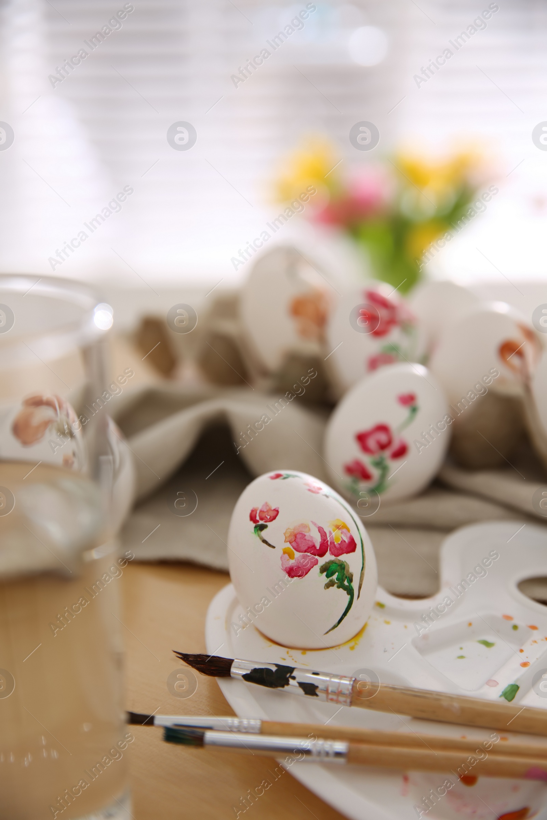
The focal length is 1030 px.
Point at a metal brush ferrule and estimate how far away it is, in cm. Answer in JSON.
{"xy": [280, 746], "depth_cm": 25.9}
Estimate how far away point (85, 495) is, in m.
0.236
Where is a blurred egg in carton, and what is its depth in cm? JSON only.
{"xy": [285, 312], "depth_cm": 45.7}
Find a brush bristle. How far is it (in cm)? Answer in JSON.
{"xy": [208, 663], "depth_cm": 28.4}
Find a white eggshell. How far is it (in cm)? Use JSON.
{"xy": [298, 570], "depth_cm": 29.5}
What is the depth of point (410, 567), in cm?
35.7
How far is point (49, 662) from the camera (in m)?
0.236
